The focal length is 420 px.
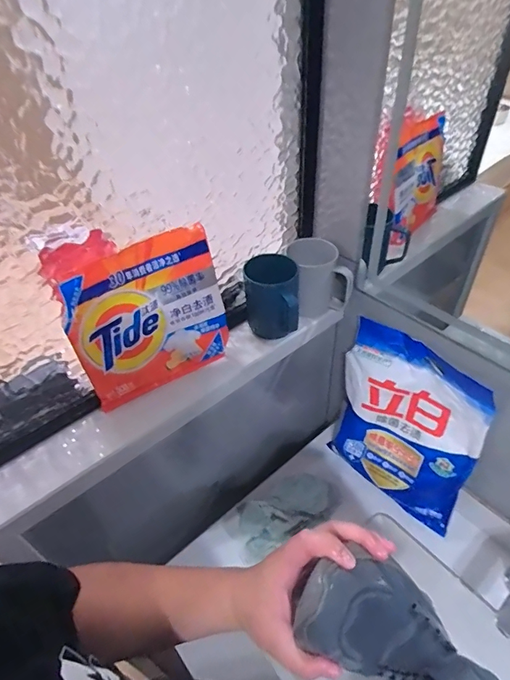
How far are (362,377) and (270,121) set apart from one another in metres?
0.422

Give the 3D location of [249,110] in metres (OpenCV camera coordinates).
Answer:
(-0.006, -0.280, 0.512)

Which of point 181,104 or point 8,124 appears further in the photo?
point 181,104

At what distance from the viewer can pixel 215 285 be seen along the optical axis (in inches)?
22.21

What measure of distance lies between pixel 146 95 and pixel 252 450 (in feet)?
2.016

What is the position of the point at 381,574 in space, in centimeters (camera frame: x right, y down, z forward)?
(10.9, 20.1, 36.0)

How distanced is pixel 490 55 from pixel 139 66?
69.2cm

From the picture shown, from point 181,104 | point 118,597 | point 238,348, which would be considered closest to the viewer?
point 118,597

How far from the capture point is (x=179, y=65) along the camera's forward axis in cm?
42.3

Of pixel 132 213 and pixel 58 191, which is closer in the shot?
pixel 58 191

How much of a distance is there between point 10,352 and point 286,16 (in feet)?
1.584

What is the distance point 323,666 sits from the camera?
0.333 metres

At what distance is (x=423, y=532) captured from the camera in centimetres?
71.2

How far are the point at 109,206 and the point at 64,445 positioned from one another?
302 millimetres

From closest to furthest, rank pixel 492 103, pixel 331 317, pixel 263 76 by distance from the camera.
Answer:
pixel 263 76, pixel 331 317, pixel 492 103

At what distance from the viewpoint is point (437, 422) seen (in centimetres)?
65.4

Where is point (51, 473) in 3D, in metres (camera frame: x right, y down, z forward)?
(-0.244, 0.160, 0.503)

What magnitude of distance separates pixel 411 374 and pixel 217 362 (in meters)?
0.306

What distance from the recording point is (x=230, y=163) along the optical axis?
0.533m

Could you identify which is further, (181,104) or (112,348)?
(112,348)

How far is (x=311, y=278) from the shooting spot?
2.073 ft

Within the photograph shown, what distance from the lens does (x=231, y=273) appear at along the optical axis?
0.629 metres

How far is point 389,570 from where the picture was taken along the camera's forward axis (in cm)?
37.4
